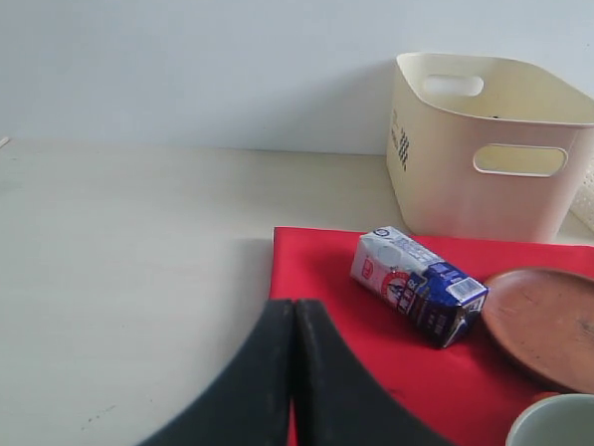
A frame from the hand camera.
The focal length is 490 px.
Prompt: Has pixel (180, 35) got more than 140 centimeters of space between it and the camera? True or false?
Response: false

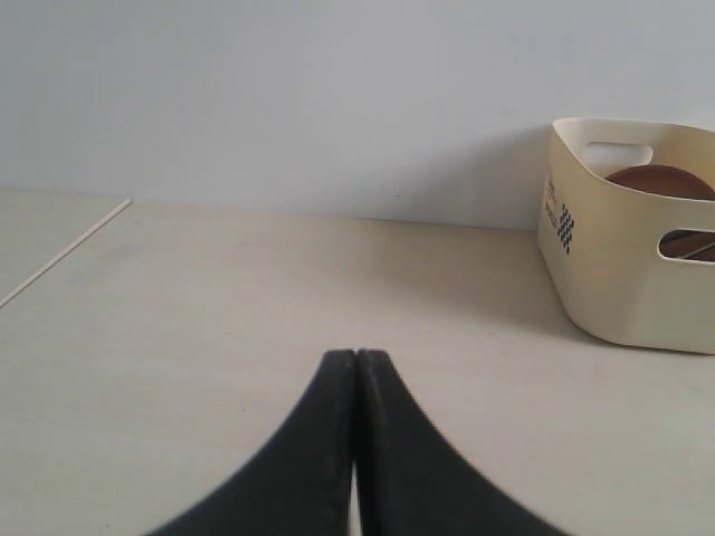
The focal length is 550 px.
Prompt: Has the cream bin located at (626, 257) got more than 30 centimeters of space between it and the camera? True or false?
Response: true

